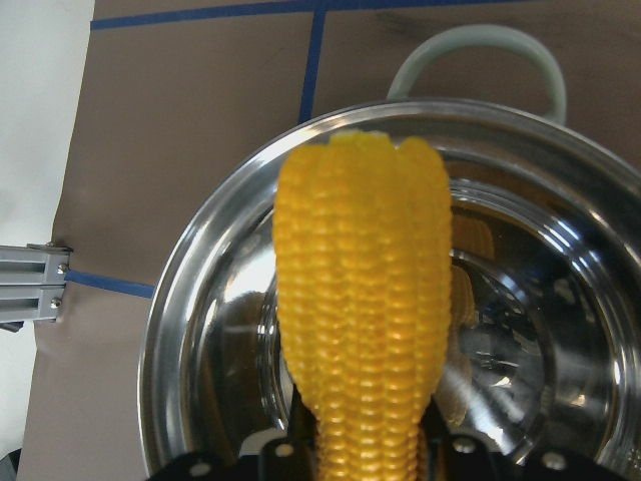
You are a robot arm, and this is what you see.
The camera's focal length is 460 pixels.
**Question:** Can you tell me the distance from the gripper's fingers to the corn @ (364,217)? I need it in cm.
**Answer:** 7.8 cm

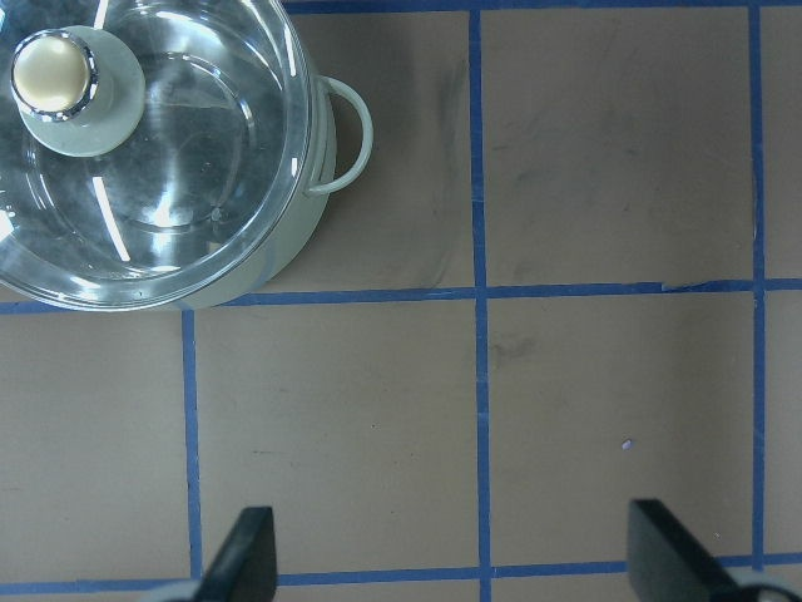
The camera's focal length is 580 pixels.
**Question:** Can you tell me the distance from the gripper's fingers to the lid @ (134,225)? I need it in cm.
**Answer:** 31.0 cm

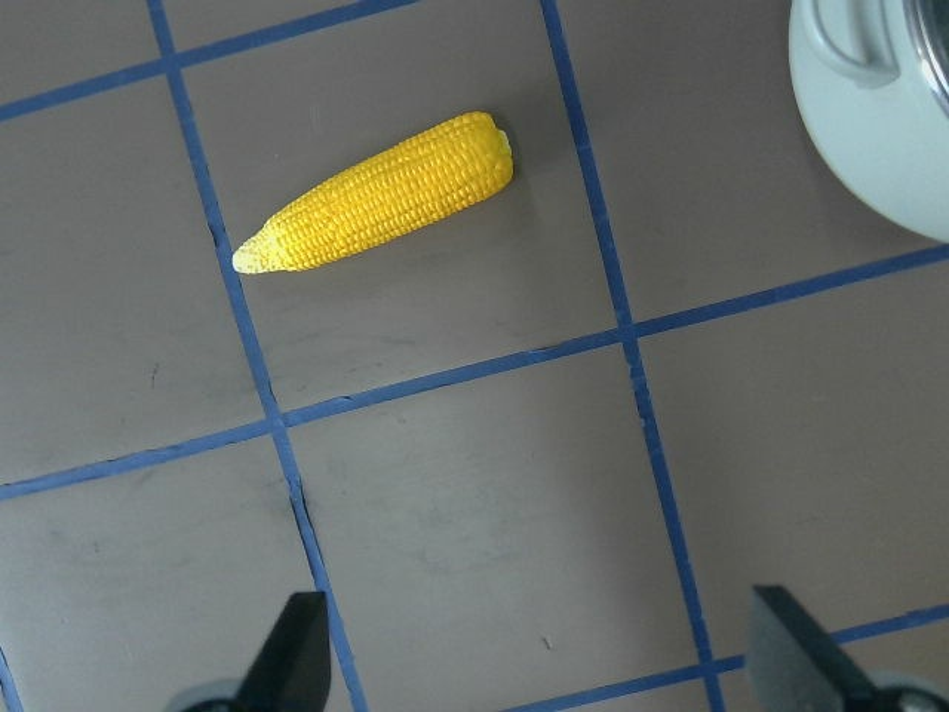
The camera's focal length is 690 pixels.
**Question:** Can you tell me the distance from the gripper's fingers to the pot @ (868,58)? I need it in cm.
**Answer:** 30.0 cm

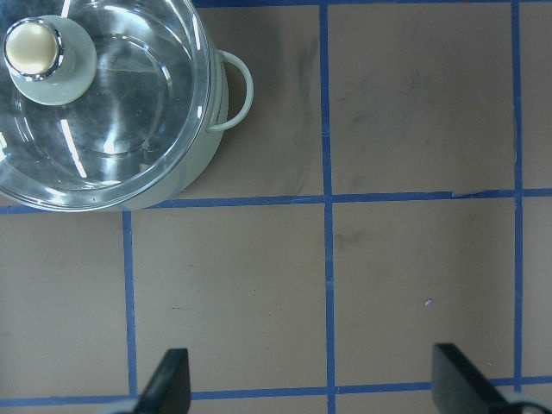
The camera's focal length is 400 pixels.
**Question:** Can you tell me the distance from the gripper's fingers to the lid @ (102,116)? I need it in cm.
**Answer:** 31.6 cm

